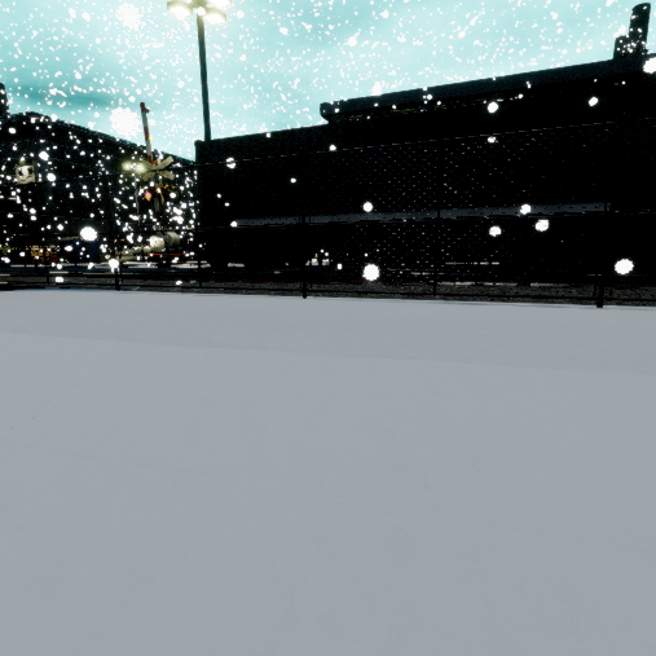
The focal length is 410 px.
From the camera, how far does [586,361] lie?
3160mm

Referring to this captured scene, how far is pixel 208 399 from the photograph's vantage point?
1.48 m

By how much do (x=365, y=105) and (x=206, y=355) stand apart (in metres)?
29.5

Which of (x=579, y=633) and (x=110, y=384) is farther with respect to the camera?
(x=110, y=384)

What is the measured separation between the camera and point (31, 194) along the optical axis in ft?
148

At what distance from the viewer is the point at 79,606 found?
1.99ft

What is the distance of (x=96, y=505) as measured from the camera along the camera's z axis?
34.0 inches

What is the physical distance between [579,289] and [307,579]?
674cm

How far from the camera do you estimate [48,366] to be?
1997 mm

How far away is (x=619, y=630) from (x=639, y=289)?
6806 mm

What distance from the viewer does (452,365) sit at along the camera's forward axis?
1916 mm

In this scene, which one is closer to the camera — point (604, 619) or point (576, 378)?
point (604, 619)

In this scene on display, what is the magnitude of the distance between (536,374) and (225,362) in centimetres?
141

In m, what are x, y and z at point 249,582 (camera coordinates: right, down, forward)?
(-0.12, 0.40, 0.63)

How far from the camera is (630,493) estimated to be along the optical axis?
0.87 metres

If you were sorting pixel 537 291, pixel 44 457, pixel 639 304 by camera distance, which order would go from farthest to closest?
pixel 537 291
pixel 639 304
pixel 44 457

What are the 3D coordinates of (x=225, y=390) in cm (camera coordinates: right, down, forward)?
(-39, 24, 158)

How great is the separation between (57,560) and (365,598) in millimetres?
535

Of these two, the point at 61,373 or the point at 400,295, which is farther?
the point at 400,295

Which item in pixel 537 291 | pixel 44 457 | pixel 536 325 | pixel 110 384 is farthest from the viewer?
pixel 537 291

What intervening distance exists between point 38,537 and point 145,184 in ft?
210

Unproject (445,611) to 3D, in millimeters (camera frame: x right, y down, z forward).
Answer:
(170, 409, 576)

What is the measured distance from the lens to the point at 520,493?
88 cm
